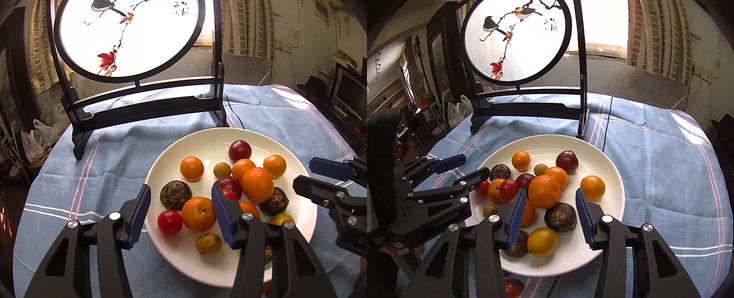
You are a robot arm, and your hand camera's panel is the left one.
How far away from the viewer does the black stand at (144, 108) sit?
309 mm
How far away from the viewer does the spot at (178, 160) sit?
235 mm
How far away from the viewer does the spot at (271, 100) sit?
428 mm
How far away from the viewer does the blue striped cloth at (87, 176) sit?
235 mm
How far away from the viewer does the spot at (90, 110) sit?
426 mm
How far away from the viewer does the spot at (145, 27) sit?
196 mm
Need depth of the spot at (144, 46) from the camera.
223 mm
